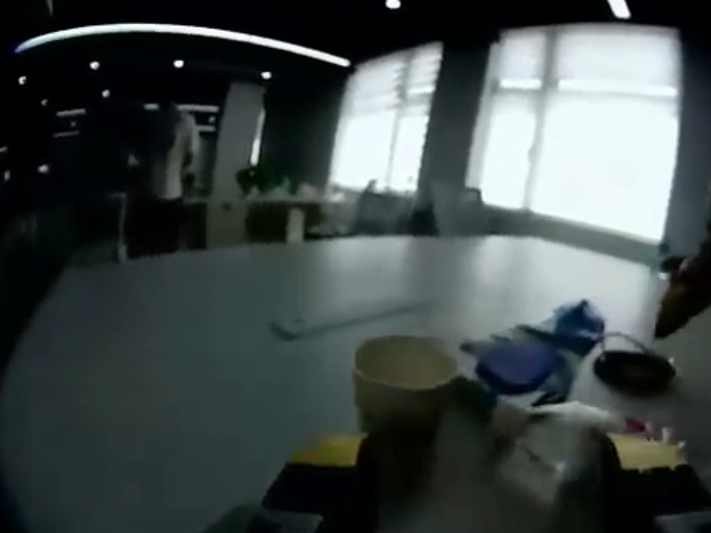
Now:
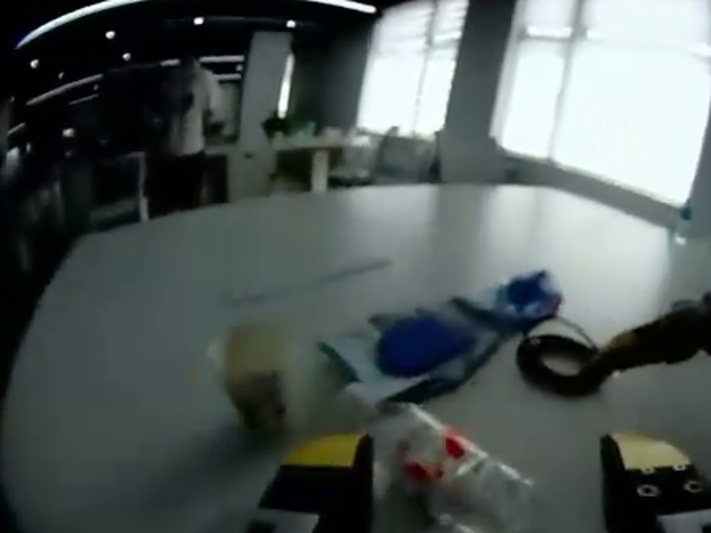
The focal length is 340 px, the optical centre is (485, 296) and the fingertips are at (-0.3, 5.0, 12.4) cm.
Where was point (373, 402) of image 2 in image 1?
[525, 411]
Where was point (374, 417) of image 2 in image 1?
[525, 423]
